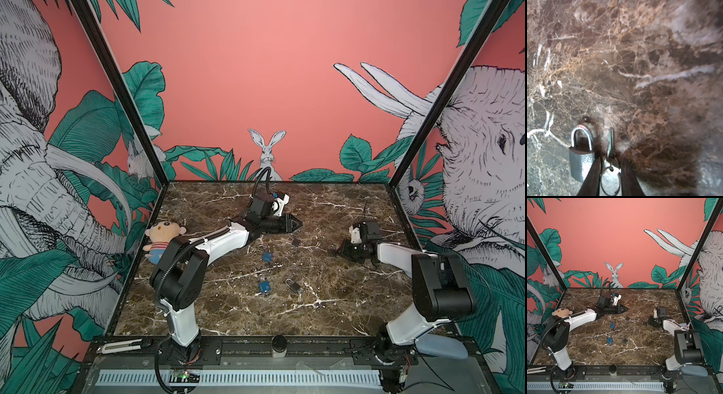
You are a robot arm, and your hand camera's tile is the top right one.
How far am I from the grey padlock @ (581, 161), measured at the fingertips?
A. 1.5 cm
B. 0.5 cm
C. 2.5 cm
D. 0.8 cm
C

